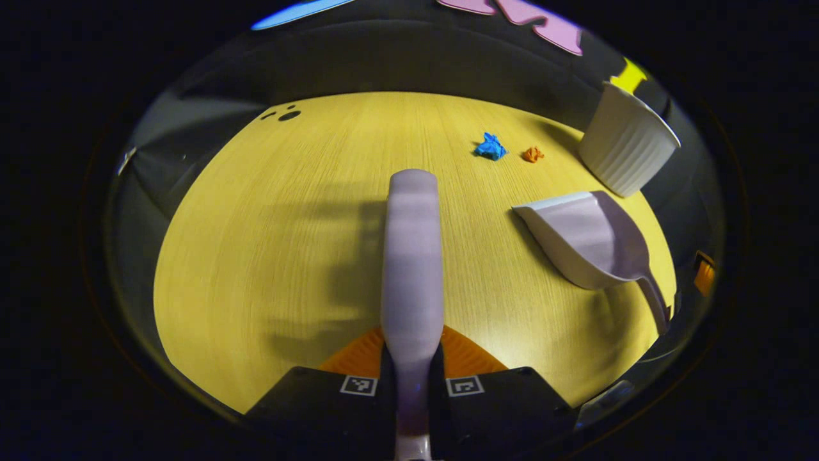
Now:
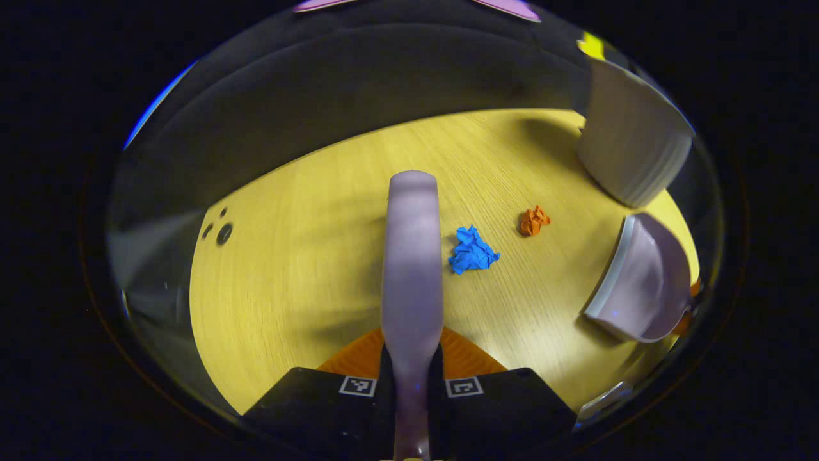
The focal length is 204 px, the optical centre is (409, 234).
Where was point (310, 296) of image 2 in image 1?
[366, 146]
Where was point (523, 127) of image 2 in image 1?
[542, 126]
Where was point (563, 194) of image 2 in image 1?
[555, 158]
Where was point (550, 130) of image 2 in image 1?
[560, 133]
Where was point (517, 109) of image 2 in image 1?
[540, 116]
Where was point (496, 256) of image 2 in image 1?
[504, 154]
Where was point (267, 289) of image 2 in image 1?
[326, 140]
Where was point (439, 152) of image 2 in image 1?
[479, 114]
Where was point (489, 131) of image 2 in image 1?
[516, 118]
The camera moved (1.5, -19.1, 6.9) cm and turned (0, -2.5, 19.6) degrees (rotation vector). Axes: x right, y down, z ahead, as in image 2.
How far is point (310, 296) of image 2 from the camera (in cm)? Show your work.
Same point in image 1: (366, 146)
Lens distortion: too large to triangulate
Estimated depth ≈ 19.5 cm
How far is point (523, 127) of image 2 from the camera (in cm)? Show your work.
Same point in image 1: (542, 126)
Lens distortion: too large to triangulate
Estimated depth ≈ 29.7 cm
